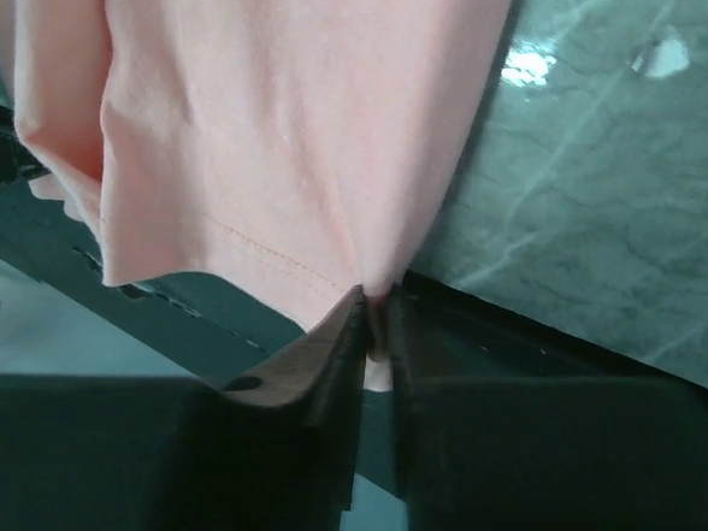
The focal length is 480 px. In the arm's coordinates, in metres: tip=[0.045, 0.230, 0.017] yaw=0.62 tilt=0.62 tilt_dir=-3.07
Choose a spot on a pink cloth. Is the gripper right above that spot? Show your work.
Pink cloth: at (249, 118)
Going straight down, the gripper lands at: (389, 286)
Gap right in the picture ≈ -0.050 m
Gap up in the picture ≈ 0.048 m
Picture right, in the arm's axes = (cos(yaw), sin(yaw)) = (cos(0.62), sin(0.62)) = (0.814, 0.581)
Picture up, in the arm's axes = (-sin(yaw), cos(yaw)) = (-0.581, 0.814)
Move = gap right × picture right + gap up × picture up = -0.050 × (0.814, 0.581) + 0.048 × (-0.581, 0.814) = (-0.069, 0.010) m
Target = tip + move = (0.045, 0.230) + (-0.069, 0.010) = (-0.024, 0.240) m
Length of the move = √((-0.069)² + 0.010²) = 0.070 m
Lined up (within 0.02 m)? 0.070 ≥ 0.02, so no
